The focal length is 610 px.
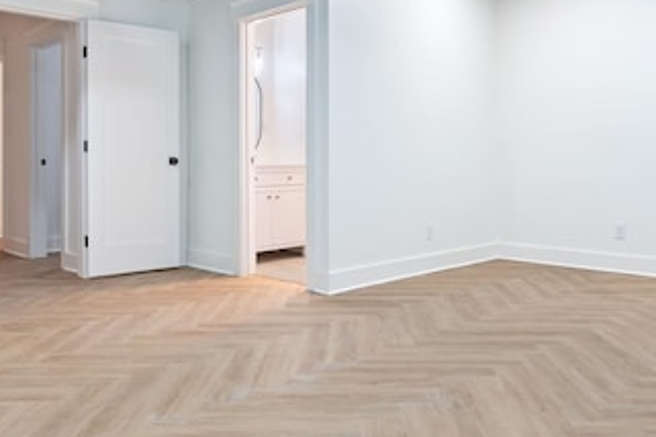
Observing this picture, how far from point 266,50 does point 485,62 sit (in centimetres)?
211

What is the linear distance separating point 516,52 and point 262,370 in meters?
3.92

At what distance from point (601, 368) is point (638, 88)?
9.41ft

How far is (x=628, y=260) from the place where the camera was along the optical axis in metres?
4.82

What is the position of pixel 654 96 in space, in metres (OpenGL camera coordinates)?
(2.56, 0.96, -4.60)

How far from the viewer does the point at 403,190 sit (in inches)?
184

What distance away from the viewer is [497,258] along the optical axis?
18.1 ft

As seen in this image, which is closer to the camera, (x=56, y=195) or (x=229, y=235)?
(x=229, y=235)

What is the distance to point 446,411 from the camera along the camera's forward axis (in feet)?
7.65

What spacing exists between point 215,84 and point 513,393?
3428 mm

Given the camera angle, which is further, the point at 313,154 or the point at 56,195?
the point at 56,195

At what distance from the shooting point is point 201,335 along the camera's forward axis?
3.27 m

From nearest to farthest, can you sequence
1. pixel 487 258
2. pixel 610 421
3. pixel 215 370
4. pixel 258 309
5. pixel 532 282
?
pixel 610 421 → pixel 215 370 → pixel 258 309 → pixel 532 282 → pixel 487 258

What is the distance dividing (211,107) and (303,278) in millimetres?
1592

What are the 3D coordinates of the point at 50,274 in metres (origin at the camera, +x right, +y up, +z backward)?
(-2.19, -0.42, -4.96)

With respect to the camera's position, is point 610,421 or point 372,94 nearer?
point 610,421

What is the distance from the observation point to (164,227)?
16.8 feet

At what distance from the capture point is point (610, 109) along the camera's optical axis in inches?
191

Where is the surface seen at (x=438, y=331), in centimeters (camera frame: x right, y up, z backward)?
(59, -59, -333)

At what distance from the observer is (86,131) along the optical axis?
15.3ft

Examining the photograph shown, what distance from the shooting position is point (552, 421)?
2225mm

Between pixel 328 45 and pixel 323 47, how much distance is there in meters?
0.04

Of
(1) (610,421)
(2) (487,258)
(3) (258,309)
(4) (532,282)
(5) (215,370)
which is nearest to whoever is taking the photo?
(1) (610,421)
